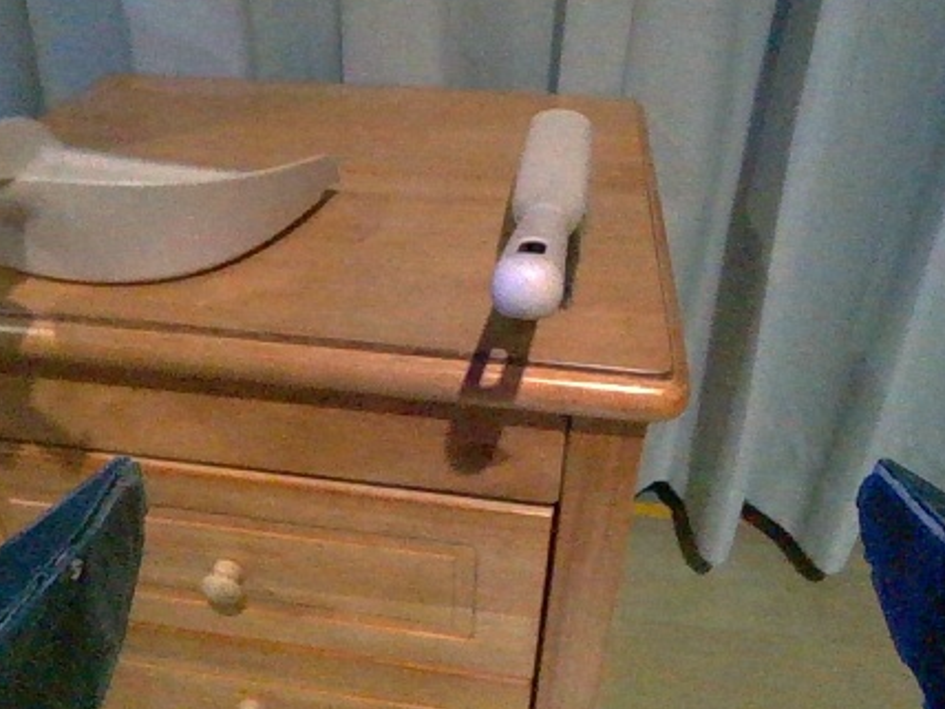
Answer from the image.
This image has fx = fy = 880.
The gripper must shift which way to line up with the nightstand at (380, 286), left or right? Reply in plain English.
In this image, the nightstand at (380, 286) sits on the gripper's left.
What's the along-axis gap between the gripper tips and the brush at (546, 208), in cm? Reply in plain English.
Projected onto the approach axis, the distance from the fingertips to the brush at (546, 208) comes to 30.2 centimeters.
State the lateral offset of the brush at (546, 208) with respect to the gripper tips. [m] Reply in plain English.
The left/right displacement of the brush at (546, 208) relative to the tool tip is 0.048 meters right.
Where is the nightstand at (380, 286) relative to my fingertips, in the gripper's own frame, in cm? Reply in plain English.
In the end effector's own frame, reaching the nightstand at (380, 286) takes a move of 3.2 centimeters left, 15.5 centimeters down and 32.2 centimeters forward.
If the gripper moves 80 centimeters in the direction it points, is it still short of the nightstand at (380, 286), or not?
no
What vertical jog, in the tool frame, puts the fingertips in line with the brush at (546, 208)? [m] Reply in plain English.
For the arm to point straight at the brush at (546, 208), its up/down shift in the gripper's frame is 0.101 meters down.
